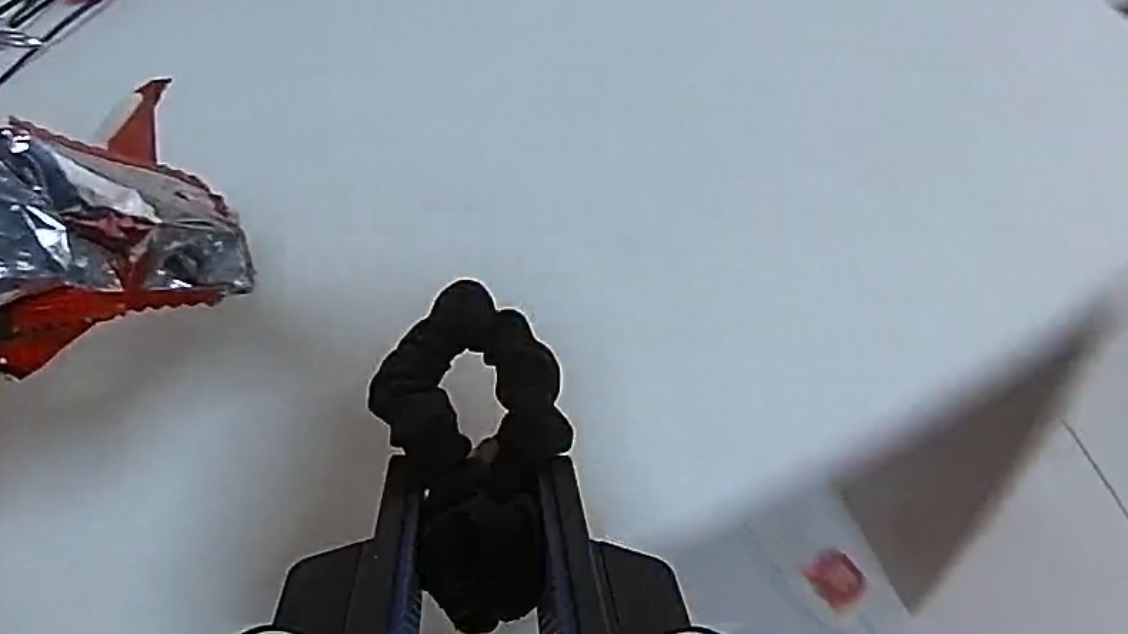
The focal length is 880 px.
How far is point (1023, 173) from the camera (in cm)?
27.8
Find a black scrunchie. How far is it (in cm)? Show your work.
Pixel: (480, 550)
Endpoints: (410, 475), (570, 427)
Apparent size = sqrt((570 - 410)^2 + (475 - 427)^2) = 167 px
Real size ≈ 2.4 cm
Distance from the camera = focal length * real size / apparent size = 880 * 2.4 / 167 = 12.6 cm
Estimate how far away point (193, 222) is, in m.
0.15
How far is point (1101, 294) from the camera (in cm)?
24.8
